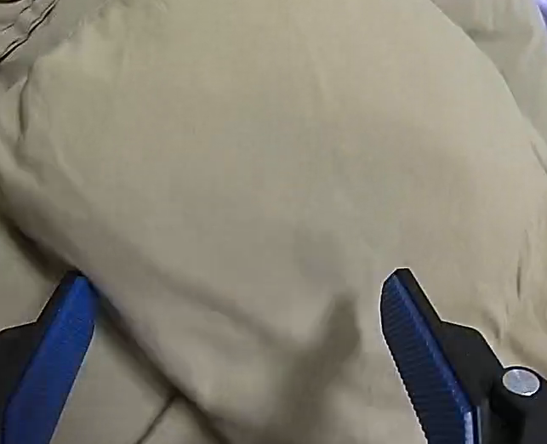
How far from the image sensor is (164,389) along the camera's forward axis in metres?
0.127

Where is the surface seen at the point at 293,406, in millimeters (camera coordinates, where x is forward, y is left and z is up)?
(126, -5, -47)

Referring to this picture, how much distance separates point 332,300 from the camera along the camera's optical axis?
0.428 feet

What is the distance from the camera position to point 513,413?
7.5cm

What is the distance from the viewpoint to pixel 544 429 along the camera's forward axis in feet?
0.229

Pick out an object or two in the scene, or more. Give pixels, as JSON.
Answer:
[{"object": "folded sleeve", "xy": [279, 144]}]

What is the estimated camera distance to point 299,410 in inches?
4.96

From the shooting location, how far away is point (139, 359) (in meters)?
0.126

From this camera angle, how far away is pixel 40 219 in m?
0.114

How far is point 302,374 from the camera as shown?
127 mm
